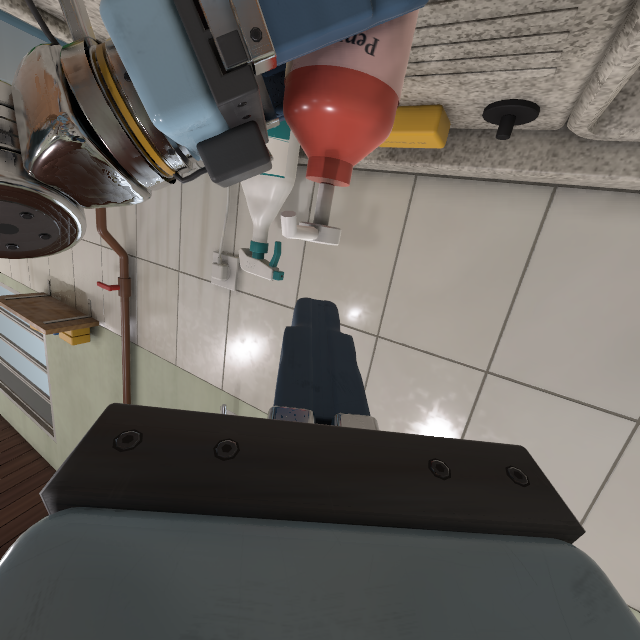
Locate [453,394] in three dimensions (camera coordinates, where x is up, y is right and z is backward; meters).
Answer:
(-0.136, 0.244, -0.551)

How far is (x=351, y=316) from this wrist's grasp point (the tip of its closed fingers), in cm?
47.3

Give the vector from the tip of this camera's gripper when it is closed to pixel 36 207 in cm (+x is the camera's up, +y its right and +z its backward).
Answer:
(6.0, -14.3, -0.2)

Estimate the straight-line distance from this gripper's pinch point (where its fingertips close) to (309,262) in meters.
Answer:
0.509

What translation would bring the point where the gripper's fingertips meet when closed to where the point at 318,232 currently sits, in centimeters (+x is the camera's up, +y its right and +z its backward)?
(5.5, 0.3, -3.1)

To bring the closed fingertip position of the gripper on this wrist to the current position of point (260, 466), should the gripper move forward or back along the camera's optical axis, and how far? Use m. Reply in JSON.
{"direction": "back", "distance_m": 0.098}

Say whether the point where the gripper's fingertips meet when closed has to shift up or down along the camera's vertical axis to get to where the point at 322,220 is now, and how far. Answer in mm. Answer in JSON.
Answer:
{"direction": "up", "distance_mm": 65}

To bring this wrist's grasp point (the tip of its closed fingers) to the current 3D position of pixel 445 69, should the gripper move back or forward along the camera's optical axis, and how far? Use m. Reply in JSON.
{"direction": "forward", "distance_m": 0.137}

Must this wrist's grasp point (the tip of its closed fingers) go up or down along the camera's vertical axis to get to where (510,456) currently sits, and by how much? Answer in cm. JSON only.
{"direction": "down", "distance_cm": 3.0}

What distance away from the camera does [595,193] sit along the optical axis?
41.2 cm

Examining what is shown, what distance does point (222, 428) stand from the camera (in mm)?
61

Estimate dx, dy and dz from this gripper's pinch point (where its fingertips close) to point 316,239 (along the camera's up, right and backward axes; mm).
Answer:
(51, 2, -32)

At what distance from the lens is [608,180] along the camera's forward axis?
0.370 meters

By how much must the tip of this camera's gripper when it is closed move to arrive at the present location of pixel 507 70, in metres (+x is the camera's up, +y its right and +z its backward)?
(0.228, 0.174, -0.120)

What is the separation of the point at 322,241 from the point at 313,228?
0.036 feet

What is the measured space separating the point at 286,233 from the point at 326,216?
2.06 inches

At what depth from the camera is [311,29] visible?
0.409 ft

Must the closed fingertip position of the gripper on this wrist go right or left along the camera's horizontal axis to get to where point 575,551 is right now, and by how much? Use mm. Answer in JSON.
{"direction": "right", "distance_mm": 48}

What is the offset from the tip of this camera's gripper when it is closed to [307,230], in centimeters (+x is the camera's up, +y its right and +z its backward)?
(5.1, -0.3, -1.3)
